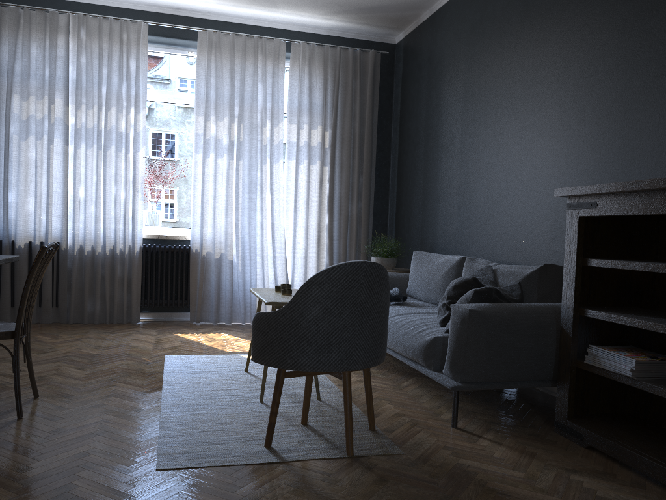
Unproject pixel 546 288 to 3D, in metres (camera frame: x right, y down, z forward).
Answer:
(1.16, 0.16, 3.14)

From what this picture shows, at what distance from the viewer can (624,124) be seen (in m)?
2.97

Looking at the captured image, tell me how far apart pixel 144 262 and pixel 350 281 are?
143 inches

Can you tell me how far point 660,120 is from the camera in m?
2.75

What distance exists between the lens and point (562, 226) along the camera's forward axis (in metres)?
3.42

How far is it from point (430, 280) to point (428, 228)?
109cm

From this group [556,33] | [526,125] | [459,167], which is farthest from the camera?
[459,167]

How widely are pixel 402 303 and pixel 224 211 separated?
7.29 ft

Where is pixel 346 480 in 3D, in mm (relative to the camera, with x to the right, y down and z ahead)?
(52, 823, 2150)

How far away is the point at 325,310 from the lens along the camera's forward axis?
2.30 m

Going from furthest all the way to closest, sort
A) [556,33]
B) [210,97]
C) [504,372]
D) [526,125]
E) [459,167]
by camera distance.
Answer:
[210,97] → [459,167] → [526,125] → [556,33] → [504,372]

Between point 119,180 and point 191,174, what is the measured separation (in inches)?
31.2

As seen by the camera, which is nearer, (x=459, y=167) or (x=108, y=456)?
(x=108, y=456)

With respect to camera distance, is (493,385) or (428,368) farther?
(428,368)

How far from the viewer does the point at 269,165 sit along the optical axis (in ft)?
18.6

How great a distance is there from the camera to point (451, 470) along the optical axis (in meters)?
2.28

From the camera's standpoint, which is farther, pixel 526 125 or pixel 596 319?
pixel 526 125

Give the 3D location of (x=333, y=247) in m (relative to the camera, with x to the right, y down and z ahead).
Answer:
(0.01, -0.12, 5.84)

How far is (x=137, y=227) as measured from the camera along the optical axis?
5342mm

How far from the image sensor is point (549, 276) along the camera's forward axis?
3.13 m

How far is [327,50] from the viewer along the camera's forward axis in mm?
5708

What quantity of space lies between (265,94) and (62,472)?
13.8 ft

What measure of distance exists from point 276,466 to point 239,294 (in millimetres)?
3459
